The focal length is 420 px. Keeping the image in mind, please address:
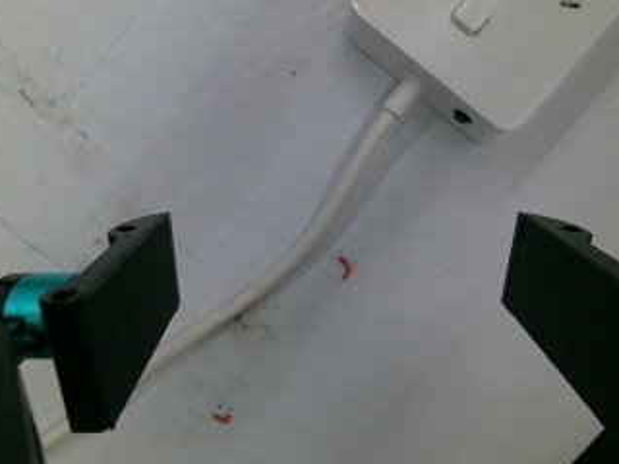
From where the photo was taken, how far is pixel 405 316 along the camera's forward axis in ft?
0.654

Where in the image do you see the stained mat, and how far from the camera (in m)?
(88, 116), 0.198 m

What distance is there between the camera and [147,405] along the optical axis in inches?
8.13

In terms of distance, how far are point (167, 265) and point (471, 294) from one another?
0.477 feet

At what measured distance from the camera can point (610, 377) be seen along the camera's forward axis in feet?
0.243

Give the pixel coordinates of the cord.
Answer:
(320,232)

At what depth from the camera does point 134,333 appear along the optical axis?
8.5 cm

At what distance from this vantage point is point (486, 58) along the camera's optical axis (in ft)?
0.533

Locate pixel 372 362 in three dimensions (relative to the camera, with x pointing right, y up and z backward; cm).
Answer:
(3.0, -6.2, -20.1)

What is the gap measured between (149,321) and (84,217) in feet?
0.441

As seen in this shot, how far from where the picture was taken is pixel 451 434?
0.663ft

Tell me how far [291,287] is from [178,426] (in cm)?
9.0

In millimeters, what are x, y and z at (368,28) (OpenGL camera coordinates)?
(24, 81, -167)

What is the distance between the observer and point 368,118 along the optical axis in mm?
194

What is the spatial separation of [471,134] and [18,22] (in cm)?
21.8

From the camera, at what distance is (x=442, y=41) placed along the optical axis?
163 mm
